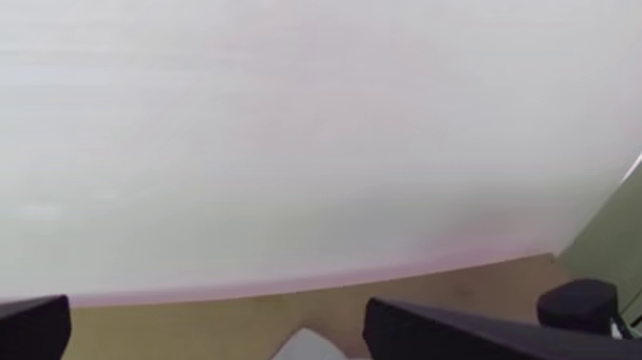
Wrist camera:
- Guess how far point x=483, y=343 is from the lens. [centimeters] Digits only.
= 7.0
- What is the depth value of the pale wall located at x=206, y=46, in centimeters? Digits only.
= 33.4
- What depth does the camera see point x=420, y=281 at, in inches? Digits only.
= 27.3
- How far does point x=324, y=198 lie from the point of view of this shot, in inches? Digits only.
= 20.4
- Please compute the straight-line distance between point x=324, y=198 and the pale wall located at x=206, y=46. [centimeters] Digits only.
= 23.2
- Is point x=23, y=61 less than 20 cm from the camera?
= No.
